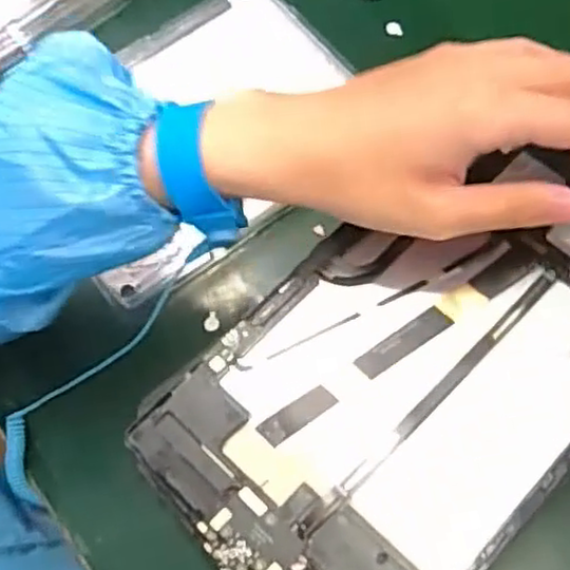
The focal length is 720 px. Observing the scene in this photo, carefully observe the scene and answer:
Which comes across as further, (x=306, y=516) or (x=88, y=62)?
(x=88, y=62)

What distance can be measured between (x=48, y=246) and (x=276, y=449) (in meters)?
0.130

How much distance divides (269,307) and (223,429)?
59mm

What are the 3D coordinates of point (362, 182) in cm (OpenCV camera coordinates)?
(3.2, -4.0, 29.4)

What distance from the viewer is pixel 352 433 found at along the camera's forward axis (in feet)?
0.994

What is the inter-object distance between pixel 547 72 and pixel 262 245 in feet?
0.768

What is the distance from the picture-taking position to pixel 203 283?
1.559ft

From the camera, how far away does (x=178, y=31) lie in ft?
1.800

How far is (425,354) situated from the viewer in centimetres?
31.3

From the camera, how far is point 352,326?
0.328 meters

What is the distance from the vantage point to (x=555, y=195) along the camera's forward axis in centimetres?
28.7

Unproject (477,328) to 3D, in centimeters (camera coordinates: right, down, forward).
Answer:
(8.6, 1.9, 31.2)

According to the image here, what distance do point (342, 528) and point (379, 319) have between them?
9.4 centimetres

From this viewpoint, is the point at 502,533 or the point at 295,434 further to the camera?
the point at 295,434

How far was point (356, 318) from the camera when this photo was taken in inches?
12.91

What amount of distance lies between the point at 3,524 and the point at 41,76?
22.3 centimetres

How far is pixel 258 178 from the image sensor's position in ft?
1.014

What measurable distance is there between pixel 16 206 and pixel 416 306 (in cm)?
17.3

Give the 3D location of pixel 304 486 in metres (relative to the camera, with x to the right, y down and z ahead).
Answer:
(0.009, 0.084, 0.298)

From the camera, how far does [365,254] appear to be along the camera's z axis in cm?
34.0
